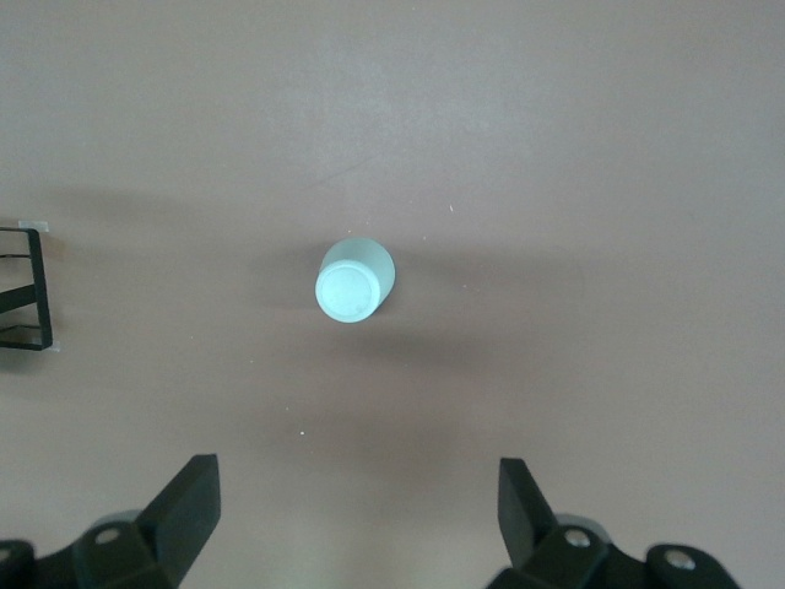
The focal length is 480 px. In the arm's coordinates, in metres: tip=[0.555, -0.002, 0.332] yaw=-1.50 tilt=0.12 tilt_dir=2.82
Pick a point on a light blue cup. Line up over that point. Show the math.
Light blue cup: at (356, 279)
Going straight down, the gripper lands at: (396, 283)
Offset right in the picture ≈ -0.032 m
Offset up in the picture ≈ 0.019 m
Picture right, in the arm's axes = (cos(yaw), sin(yaw)) = (cos(-1.50), sin(-1.50)) = (0.071, -0.997)
Picture up, in the arm's axes = (-sin(yaw), cos(yaw)) = (0.997, 0.071)
Move = offset right * picture right + offset up * picture up = -0.032 * (0.071, -0.997) + 0.019 * (0.997, 0.071) = (0.017, 0.033) m
Goal = tip + move = (0.555, -0.002) + (0.017, 0.033) = (0.572, 0.031) m
Distance to move = sqrt(0.017^2 + 0.033^2) = 0.037 m
Lined up to begin with (within 0.02 m)? 0.037 >= 0.02, so no
